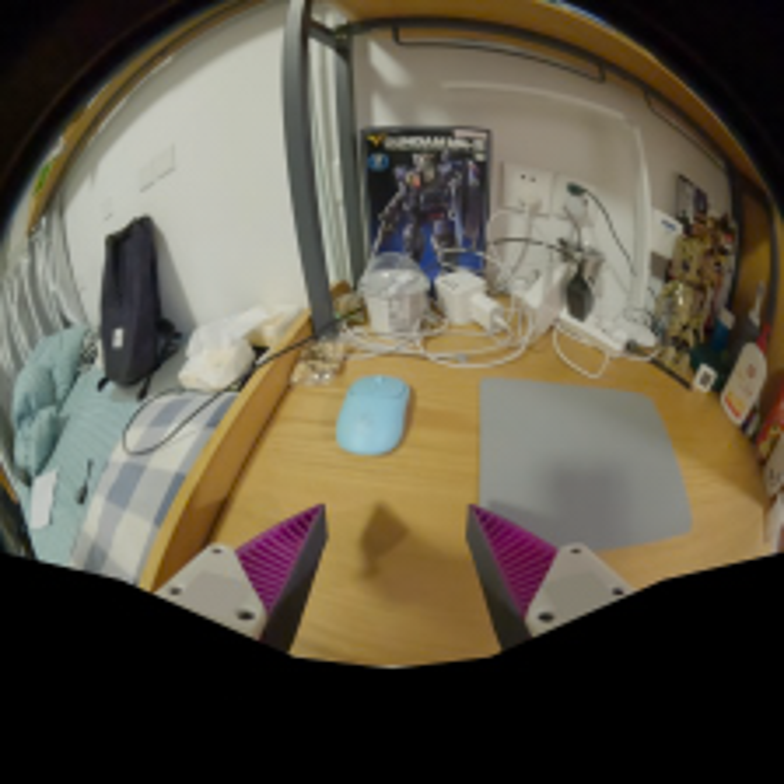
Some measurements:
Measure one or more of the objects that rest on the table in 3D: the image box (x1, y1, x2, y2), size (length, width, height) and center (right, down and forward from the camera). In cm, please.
- light blue computer mouse: [336, 374, 410, 455], [9.5, 6.3, 2.9], [-1.5, 2.4, 30.8] cm

